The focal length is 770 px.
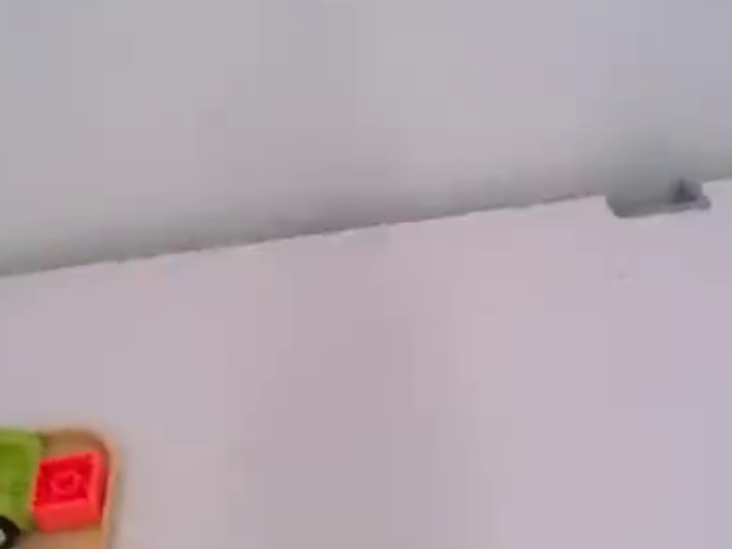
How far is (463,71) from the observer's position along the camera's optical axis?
20.75 inches

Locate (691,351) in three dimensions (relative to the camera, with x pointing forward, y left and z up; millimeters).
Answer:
(448, -184, -44)

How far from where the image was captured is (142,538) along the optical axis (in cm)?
37.0

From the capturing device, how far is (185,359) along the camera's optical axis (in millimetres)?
469

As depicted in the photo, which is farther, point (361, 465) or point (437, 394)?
point (437, 394)

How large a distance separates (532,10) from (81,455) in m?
0.383

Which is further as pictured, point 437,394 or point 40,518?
point 437,394

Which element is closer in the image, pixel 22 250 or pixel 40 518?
pixel 40 518

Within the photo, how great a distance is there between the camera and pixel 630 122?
567mm

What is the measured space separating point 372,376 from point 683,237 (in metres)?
0.238

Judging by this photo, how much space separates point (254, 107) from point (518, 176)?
20.1 cm

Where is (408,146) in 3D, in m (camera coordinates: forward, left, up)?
(0.556, -0.029, 0.090)

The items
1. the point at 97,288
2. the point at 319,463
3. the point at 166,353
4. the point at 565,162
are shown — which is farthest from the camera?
the point at 565,162

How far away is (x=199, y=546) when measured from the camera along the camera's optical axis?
36.5 cm

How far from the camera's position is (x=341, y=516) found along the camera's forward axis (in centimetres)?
37.5

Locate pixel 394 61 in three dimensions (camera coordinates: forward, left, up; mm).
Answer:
(517, -18, 139)

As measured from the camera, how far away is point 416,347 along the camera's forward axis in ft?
1.524

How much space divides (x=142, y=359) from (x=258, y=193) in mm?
158

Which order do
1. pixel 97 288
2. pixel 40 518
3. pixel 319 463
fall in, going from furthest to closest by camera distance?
pixel 97 288 → pixel 319 463 → pixel 40 518

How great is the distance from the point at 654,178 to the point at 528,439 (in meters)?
0.280

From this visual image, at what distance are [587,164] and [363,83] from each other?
0.596ft

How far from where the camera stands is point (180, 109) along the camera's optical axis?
51.6 cm

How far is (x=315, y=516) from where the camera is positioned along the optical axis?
14.79 inches
